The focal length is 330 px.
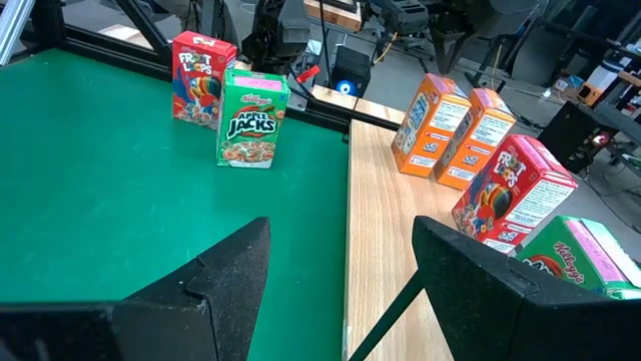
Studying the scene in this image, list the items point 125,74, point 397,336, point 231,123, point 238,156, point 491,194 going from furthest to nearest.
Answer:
point 125,74
point 238,156
point 231,123
point 491,194
point 397,336

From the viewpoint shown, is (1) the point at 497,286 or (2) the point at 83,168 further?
(2) the point at 83,168

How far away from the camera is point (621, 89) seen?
2.868 meters

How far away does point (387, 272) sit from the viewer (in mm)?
317

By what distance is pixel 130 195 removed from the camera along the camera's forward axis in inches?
14.13

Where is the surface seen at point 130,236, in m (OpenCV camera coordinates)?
(-0.183, 0.056, 0.319)

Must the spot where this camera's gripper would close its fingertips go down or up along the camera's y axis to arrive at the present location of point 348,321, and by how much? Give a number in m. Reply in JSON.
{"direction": "down", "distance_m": 0.097}

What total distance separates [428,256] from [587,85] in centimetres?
432.9

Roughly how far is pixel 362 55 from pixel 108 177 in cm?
200.4

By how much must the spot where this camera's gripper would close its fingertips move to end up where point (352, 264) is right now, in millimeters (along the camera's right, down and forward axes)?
(23, 63, 204)

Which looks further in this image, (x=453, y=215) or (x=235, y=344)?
(x=453, y=215)

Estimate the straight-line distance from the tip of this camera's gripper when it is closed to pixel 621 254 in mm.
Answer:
230

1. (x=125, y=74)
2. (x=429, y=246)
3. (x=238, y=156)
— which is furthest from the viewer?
(x=125, y=74)

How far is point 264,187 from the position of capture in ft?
1.409

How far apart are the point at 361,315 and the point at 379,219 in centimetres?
12.6

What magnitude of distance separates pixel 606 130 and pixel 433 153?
308.9 centimetres

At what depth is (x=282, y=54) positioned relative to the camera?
517mm

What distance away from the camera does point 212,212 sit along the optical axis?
1.220 feet

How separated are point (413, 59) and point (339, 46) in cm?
264.9

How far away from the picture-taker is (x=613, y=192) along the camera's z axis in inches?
105.90

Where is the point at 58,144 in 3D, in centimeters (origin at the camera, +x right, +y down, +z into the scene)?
(-30.8, -4.1, 38.6)

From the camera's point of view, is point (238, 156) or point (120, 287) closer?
point (120, 287)

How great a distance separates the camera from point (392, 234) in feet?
1.179

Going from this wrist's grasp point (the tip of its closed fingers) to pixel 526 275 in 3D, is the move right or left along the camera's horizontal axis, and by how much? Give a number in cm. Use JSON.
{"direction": "right", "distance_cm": 3.2}

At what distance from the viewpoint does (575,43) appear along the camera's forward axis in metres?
3.917

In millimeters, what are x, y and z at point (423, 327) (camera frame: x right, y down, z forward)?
(91, 127, 280)

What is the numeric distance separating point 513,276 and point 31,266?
1.154ft
